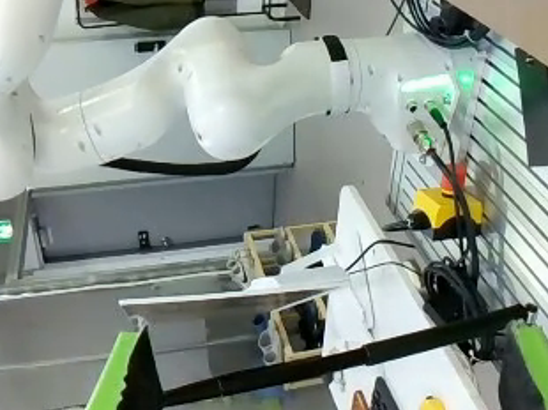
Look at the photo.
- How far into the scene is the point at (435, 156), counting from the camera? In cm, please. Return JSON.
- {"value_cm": 90.2}
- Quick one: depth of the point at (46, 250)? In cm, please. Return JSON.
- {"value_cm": 508.3}
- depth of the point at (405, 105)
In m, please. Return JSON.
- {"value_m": 0.915}
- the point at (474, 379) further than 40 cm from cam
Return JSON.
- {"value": true}
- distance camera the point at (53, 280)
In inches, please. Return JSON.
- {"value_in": 185.7}
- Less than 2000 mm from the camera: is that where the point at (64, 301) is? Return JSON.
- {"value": false}
